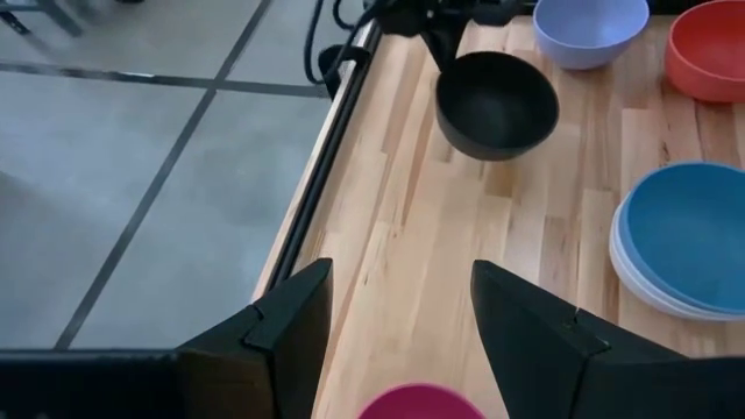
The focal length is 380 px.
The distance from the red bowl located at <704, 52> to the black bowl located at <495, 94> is 312 millimetres.
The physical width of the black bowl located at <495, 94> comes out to 143 millimetres.
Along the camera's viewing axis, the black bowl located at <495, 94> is 488 millimetres out.
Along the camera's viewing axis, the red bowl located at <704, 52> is 519 millimetres out.
